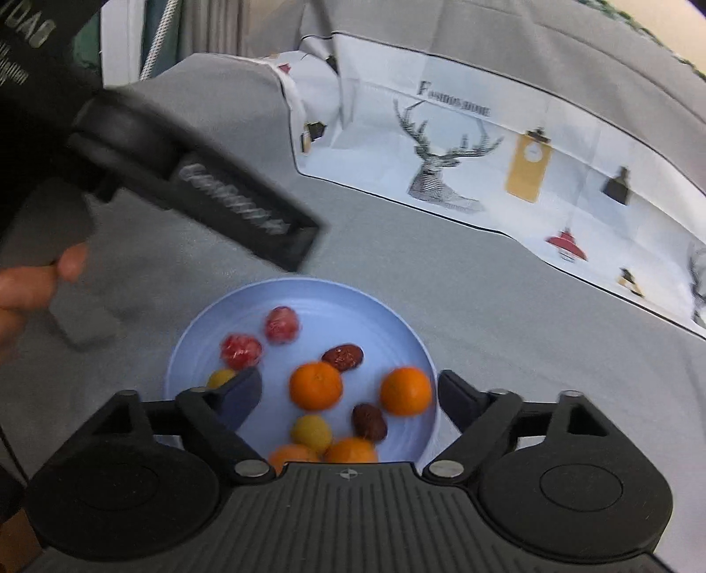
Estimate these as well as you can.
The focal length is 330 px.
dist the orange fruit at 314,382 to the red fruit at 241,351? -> Best guess: 5.9 centimetres.
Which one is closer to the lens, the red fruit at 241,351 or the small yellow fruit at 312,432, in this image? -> It looks like the small yellow fruit is nearer.
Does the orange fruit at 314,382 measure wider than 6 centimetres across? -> no
